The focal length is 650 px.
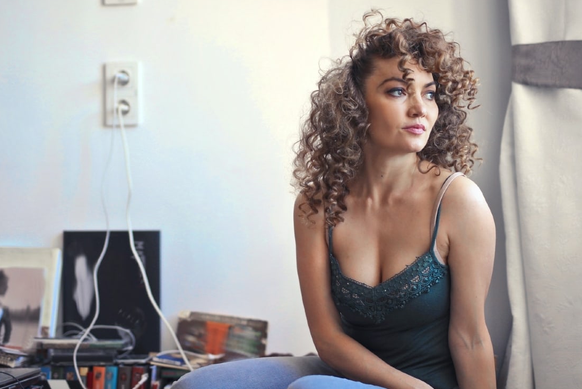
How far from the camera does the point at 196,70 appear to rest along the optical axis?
2.06 metres

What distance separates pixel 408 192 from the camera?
136cm

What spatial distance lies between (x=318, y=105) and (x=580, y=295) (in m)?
0.86

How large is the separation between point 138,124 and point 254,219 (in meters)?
0.48

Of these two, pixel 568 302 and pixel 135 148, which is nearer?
pixel 568 302

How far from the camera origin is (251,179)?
6.67 ft

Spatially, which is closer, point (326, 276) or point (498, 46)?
point (326, 276)

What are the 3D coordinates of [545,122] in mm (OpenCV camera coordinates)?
(680, -191, 1813)

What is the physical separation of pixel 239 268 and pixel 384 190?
752 millimetres

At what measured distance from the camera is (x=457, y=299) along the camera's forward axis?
49.3 inches

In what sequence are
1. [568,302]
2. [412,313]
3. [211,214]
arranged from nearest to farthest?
[412,313]
[568,302]
[211,214]

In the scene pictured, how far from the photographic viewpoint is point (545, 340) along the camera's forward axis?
5.62ft

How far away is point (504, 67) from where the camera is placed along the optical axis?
200cm

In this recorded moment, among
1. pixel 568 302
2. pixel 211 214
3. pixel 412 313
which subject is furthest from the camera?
pixel 211 214

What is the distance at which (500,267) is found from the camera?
1.96 metres

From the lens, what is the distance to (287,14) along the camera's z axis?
2058mm

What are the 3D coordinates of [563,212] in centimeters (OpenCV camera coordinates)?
(71, 5, 175)

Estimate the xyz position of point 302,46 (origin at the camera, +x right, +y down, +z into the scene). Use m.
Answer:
(0.03, -0.46, 2.05)

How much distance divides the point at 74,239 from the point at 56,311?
23 centimetres

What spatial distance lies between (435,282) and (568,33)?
3.11 feet

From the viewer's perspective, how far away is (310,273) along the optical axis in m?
1.35

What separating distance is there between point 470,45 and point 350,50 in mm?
722
